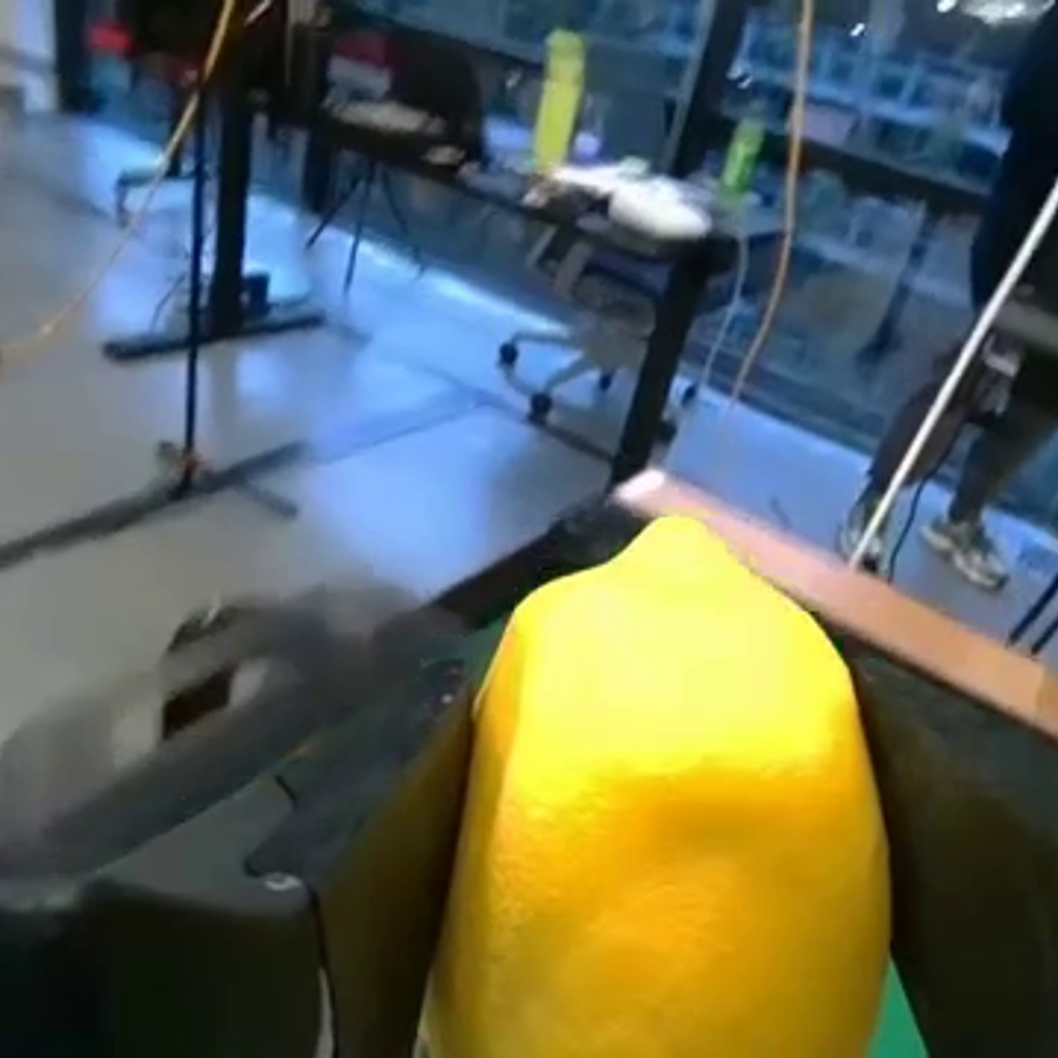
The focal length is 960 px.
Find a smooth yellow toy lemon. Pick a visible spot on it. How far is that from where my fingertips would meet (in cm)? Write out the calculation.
Where the fingertips would meet: pixel (658, 706), depth: about 11.0 cm
Smooth yellow toy lemon: pixel (656, 789), depth: about 8.3 cm
Ahead = object depth - fingertip depth = 8.3 - 11.0 = -2.7 cm
Right of the fingertips: about -0.3 cm
Down from the fingertips: about 0.3 cm
Total distance = sqrt(ahead^2 + right^2 + down^2) = sqrt((-2.7)^2 + (-0.3)^2 + 0.3^2) = 2.7 cm
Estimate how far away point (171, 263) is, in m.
3.16
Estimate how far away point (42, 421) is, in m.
2.15
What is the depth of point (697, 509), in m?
0.62
